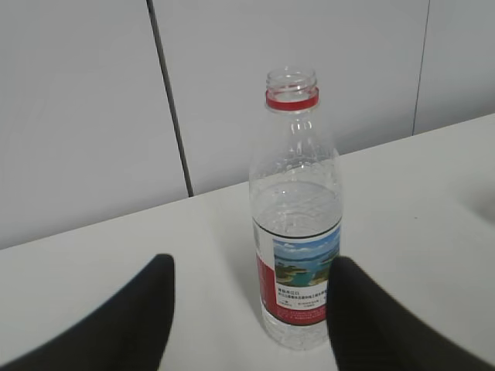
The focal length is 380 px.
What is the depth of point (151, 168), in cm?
50.7
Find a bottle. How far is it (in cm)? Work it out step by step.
Pixel: (295, 185)
Edges: (251, 212), (341, 204)
Span in pixels = √((341 - 251)² + (212 - 204)²) = 90 px
True span ≈ 6.1 cm
Depth = focal length · true span / span in pixels = 380 · 6.1 / 90 = 25.8 cm
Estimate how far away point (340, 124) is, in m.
0.583
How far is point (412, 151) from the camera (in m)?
0.568
